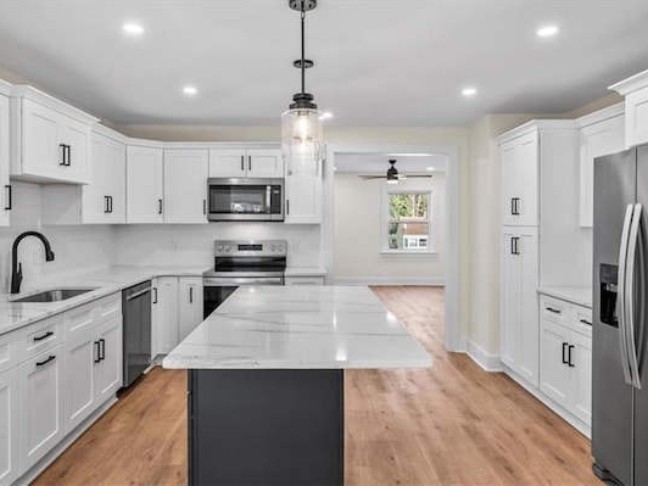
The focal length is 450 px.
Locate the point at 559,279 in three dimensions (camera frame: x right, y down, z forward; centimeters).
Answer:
(194, 30, 376)

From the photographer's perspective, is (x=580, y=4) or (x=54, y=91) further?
(x=54, y=91)

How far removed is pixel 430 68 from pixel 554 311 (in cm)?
202

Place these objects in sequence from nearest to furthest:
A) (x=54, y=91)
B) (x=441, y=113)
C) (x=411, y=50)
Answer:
1. (x=411, y=50)
2. (x=54, y=91)
3. (x=441, y=113)

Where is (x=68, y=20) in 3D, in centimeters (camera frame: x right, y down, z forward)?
(-140, -122, 241)

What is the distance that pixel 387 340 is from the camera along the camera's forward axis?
1835 mm

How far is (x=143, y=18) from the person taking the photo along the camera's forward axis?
242 centimetres

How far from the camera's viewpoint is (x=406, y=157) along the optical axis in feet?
26.4

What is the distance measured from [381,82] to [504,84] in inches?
39.2

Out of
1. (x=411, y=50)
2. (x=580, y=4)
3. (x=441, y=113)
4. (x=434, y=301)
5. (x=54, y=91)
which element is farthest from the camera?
(x=434, y=301)

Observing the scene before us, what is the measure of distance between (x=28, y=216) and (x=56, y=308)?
4.14 ft

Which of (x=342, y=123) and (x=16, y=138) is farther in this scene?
(x=342, y=123)

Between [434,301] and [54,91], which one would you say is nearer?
[54,91]

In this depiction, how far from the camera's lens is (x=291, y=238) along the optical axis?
5.13m

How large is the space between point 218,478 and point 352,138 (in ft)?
13.0

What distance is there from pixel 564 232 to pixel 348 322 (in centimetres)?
250

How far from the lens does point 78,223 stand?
3.56 meters

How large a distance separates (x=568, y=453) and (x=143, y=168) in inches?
170

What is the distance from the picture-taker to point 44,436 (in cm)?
242

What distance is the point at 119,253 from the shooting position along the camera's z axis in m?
4.98

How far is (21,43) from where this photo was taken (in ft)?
8.88

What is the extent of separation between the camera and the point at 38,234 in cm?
308

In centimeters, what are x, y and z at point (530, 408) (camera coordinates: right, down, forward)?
(160, 129, 352)
